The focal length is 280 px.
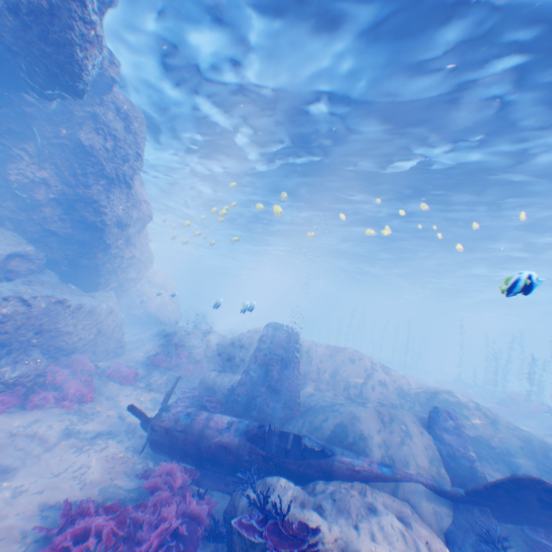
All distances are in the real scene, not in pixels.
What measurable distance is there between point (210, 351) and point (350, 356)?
8428mm

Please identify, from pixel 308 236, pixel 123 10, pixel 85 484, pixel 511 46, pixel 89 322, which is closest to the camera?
pixel 85 484

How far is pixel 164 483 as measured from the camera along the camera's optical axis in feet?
23.4

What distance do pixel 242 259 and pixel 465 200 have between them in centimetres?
3839

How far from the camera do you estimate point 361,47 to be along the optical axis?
8.37 m

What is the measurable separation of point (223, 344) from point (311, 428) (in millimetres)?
9504

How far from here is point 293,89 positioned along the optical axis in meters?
10.4

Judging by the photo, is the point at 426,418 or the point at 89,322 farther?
the point at 89,322

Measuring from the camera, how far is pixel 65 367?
1175 cm

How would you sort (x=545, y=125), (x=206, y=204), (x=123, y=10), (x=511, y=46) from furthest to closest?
(x=206, y=204) → (x=545, y=125) → (x=123, y=10) → (x=511, y=46)

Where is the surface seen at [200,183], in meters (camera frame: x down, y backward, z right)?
(-6.98, -20.78, -5.68)

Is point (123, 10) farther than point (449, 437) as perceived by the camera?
Yes

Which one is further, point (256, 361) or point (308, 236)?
point (308, 236)

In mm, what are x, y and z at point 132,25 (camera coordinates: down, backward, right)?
(-8376, -9227, -4801)

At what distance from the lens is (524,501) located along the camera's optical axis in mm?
6328

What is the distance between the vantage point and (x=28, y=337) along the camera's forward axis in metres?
10.5

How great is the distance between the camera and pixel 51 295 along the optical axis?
35.9 ft

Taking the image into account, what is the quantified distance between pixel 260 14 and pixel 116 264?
13.0 m

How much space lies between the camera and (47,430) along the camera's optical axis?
8438mm

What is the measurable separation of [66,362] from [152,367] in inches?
166

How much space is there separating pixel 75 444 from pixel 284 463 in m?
6.28

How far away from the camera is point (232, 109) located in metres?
12.2

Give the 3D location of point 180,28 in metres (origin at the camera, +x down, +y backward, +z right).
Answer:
(-8.05, -8.99, -3.11)
